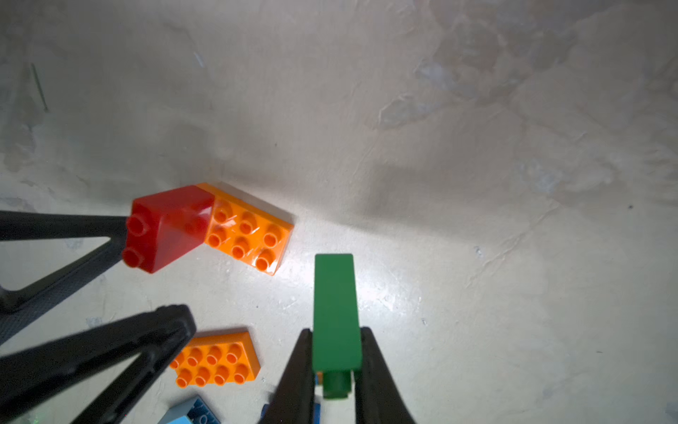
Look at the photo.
Q: Can you estimate how wide the green lego brick at (337, 348) actually is?
A: Roughly 0.016 meters
Q: Which is nearer to the camera, would you say: the orange plate at (245, 231) or the green lego brick at (337, 348)?
A: The green lego brick
